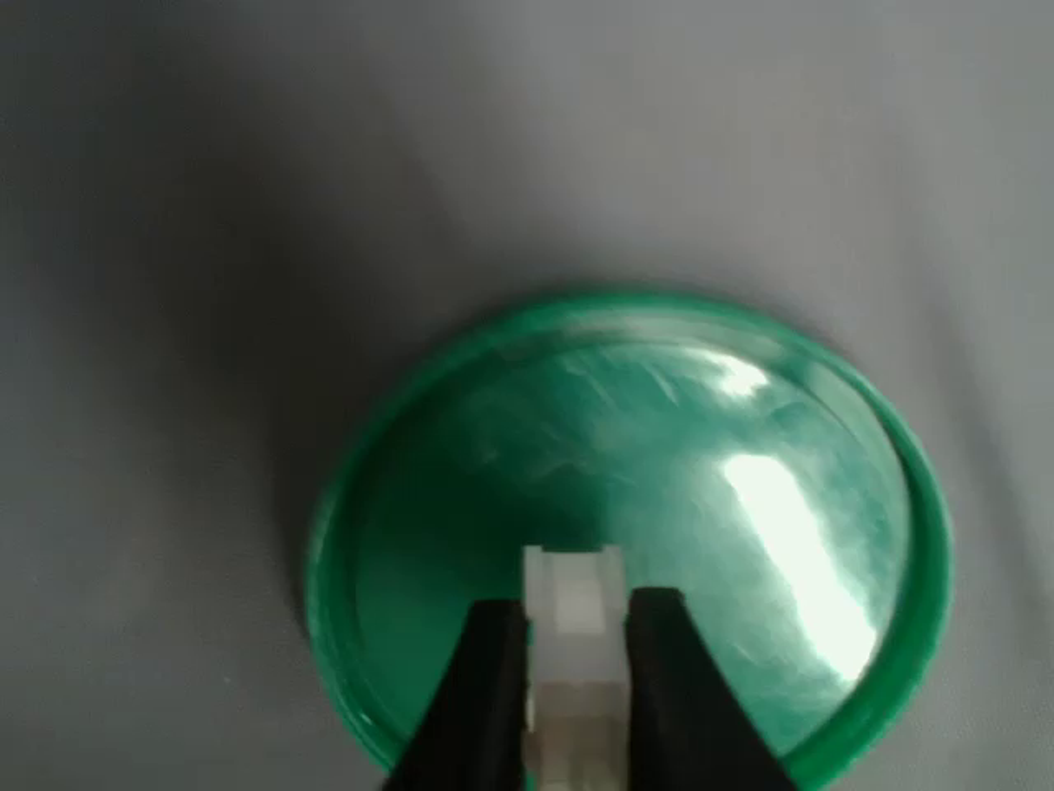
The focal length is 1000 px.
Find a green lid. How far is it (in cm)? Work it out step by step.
Position in the image: (824, 724)
Opposite edges: (318, 521), (949, 551)
Size in pixels = sqrt((949 - 318)**2 + (551 - 521)**2) = 632 px
Physical size ~ 8.8 cm
Depth = focal length * physical size / size in pixels = 1000 * 8.8 / 632 = 13.9 cm
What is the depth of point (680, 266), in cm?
12.9
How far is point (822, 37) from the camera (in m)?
0.12
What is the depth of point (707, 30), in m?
0.12
